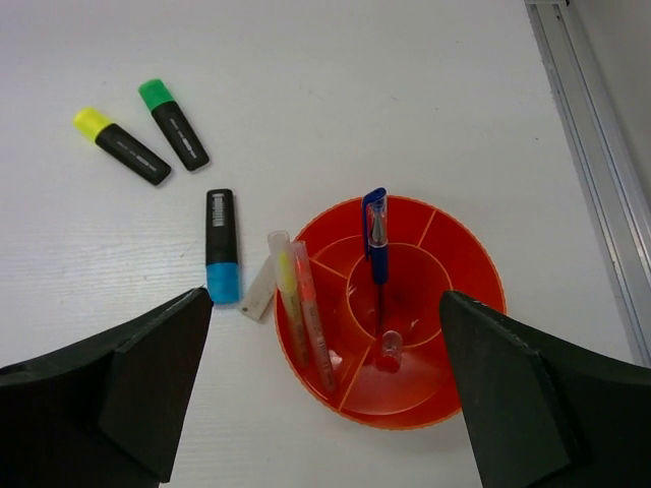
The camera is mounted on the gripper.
Compare the depth of the green-capped highlighter at pixel x=174, y=123 and the yellow-cored pen at pixel x=288, y=295; which is closer to the camera?
That's the yellow-cored pen.
What's the distance between the point at x=571, y=118 and the yellow-capped highlighter at pixel x=122, y=146? No need to be exact.
approx 474mm
Which has the larger distance to the camera, the red pen at pixel x=313, y=330 or the blue-capped highlighter at pixel x=222, y=259?
Looks like the blue-capped highlighter.
From the camera's point of view, is the yellow-capped highlighter at pixel x=122, y=146 more than 300mm away?
Yes
Estimate the distance between the camera and the blue pen at pixel x=375, y=240. No need to be exact.
The blue pen at pixel x=375, y=240 sits about 220mm away.
I'd like the distance from the camera to the point at x=455, y=69. No need to be exact.
The point at x=455, y=69 sits about 437mm away.
Checking: how far is the pale strip at pixel x=259, y=288 from my camera right now? No need to be exact.
About 334mm.
